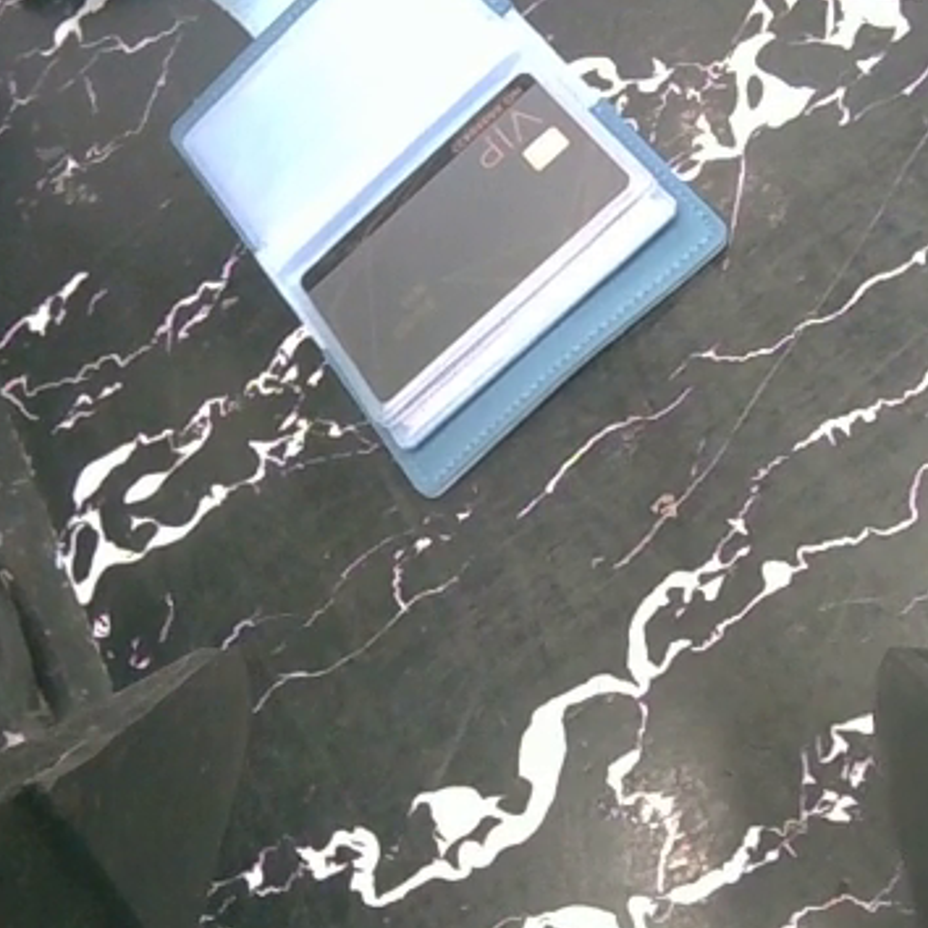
Q: Give the true size of the grey credit card near (512, 187) along its longest axis.
A: approximately 86 mm
